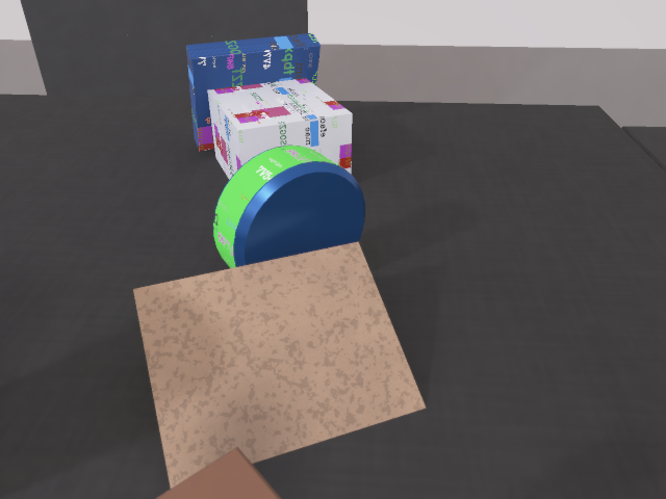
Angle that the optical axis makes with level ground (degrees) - 33°
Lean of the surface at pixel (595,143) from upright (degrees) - 90°
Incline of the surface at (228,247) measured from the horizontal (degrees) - 88°
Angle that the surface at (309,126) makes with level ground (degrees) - 89°
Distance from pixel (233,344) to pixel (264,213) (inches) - 2.7 in
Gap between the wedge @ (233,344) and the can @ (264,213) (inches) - 0.3 in
